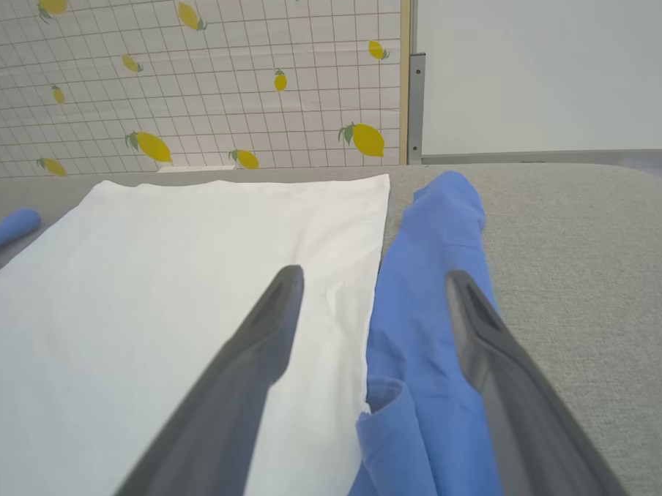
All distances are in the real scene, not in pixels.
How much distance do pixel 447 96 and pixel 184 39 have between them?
686 millimetres

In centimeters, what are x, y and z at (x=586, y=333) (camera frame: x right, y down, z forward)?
(16.9, 5.7, 22.5)

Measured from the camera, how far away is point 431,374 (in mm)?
198

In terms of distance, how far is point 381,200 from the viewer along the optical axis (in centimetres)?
37.0

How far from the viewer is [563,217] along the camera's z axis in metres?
0.328

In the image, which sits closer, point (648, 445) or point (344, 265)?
point (648, 445)

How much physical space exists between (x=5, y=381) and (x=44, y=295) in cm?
7.8

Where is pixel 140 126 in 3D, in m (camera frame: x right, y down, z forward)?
(-0.505, -0.326, 0.996)

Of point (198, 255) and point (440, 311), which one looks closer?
point (440, 311)

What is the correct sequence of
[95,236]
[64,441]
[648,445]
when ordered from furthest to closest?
[95,236]
[64,441]
[648,445]

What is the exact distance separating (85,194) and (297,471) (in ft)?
1.448

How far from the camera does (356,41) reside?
79.3cm

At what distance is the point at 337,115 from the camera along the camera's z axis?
2.964 ft

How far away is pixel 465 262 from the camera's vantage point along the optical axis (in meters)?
0.245

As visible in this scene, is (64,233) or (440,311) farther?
(64,233)

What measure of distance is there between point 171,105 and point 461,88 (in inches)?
30.58

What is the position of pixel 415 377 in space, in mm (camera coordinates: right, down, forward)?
(48, 73, 200)

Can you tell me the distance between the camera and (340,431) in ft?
0.651

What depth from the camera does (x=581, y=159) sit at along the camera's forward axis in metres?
1.053

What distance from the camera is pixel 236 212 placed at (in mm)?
377

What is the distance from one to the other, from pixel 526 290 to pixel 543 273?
0.090 feet

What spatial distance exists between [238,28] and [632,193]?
823 mm

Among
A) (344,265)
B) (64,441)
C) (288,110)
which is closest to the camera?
(64,441)
